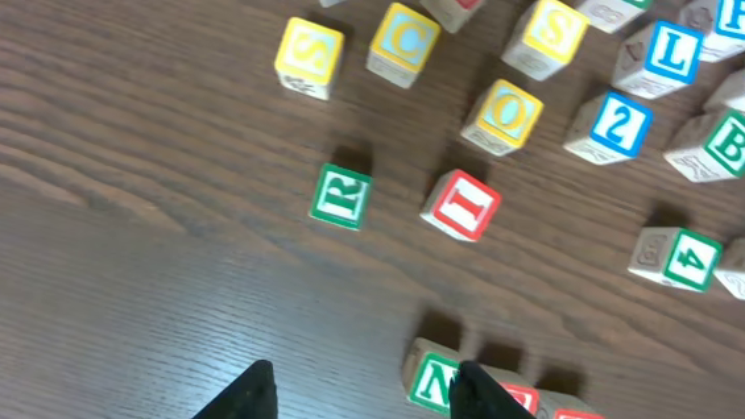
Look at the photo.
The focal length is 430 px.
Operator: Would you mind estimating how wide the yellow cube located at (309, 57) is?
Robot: Edge to edge, the yellow cube located at (309, 57) spans 3.2 cm.
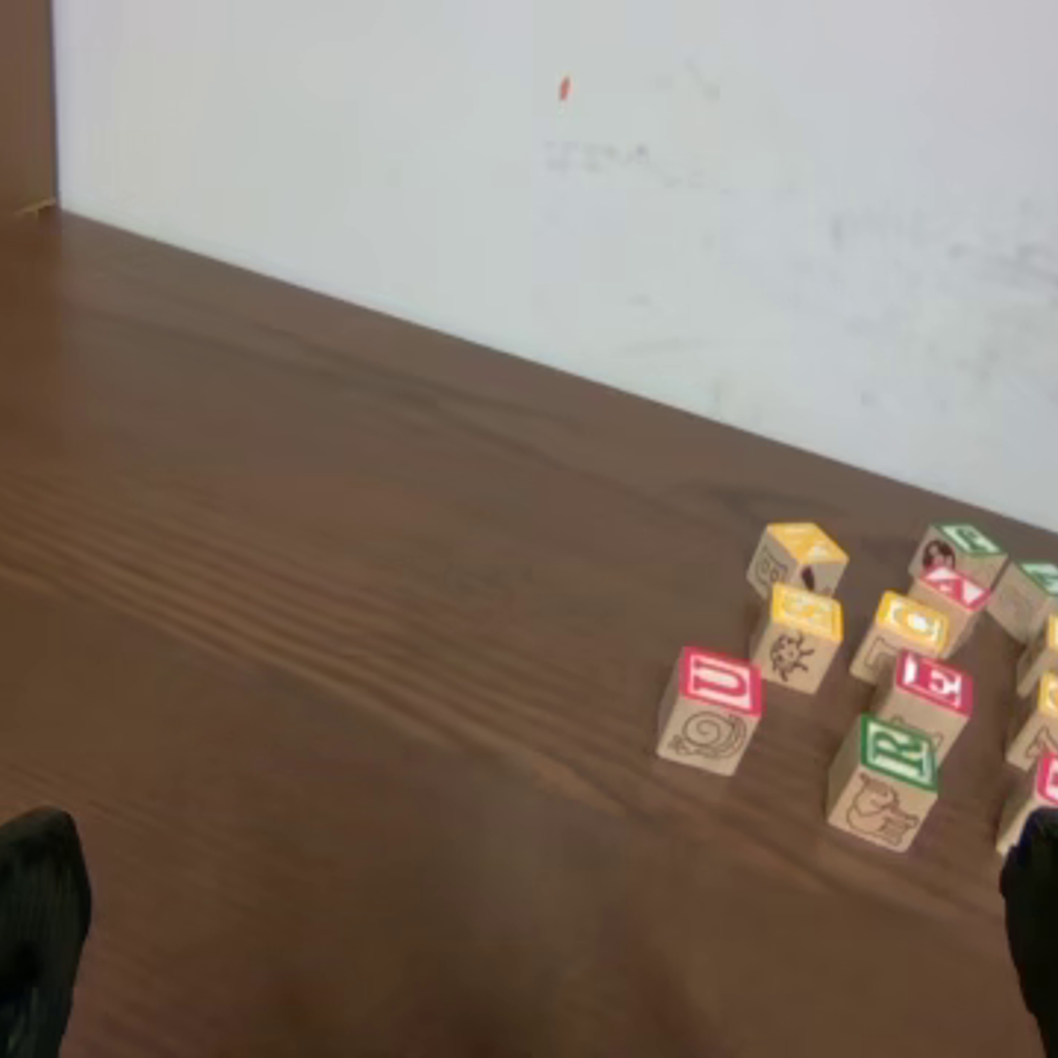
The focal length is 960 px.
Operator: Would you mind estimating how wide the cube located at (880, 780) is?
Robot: Edge to edge, the cube located at (880, 780) spans 3.5 cm.
